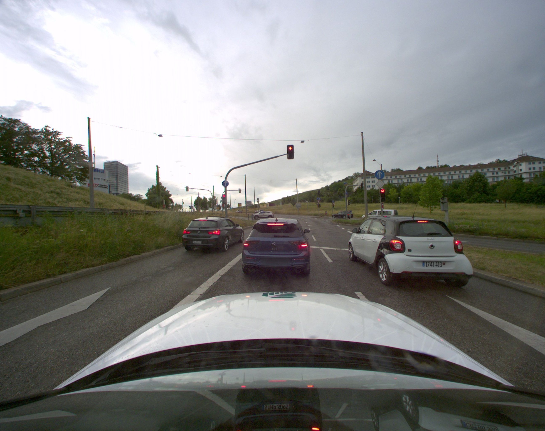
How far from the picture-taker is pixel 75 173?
36.9 metres

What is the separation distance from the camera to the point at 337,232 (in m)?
16.9

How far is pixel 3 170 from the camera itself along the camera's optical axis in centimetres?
2540

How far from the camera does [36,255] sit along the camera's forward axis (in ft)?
15.2

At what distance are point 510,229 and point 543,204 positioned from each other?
5840 cm

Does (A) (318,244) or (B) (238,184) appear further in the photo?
(B) (238,184)

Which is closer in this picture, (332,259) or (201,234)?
(332,259)

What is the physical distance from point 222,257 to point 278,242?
3.40m

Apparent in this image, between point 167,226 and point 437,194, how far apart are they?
143 ft

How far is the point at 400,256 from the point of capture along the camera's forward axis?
14.0ft

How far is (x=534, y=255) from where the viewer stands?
7.48 m

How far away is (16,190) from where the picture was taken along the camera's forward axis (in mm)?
20271

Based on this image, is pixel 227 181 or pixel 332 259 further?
pixel 227 181

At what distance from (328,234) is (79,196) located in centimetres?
3227

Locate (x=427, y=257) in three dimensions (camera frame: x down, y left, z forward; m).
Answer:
(0.87, -3.09, 4.15)

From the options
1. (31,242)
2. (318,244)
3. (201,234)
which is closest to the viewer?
(31,242)

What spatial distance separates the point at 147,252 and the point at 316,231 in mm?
13181

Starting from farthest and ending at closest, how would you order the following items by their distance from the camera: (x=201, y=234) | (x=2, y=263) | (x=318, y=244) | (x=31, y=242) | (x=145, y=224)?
(x=318, y=244) > (x=145, y=224) > (x=201, y=234) > (x=31, y=242) > (x=2, y=263)

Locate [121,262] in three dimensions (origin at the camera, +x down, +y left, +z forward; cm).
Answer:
(148, 478, 628)

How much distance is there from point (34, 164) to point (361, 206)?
3029 inches

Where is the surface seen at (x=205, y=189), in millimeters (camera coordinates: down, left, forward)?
(-4966, 14705, 42147)

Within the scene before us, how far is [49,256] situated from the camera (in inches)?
196

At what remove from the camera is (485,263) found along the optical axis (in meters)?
5.85
